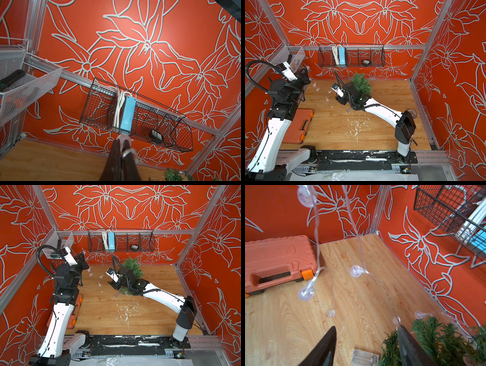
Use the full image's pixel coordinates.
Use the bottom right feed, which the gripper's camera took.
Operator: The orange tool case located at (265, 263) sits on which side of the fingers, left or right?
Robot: left
